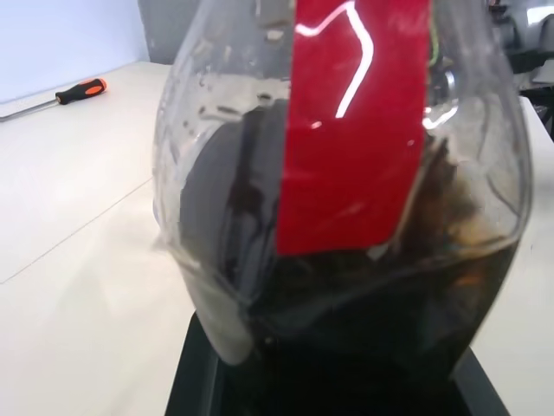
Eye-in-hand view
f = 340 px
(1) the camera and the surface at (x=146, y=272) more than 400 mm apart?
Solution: No
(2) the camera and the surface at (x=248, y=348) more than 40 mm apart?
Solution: Yes
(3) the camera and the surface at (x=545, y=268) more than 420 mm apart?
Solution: No
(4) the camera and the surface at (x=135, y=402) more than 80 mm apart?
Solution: Yes
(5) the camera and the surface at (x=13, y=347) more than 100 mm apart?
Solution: Yes
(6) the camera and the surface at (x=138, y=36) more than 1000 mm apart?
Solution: No
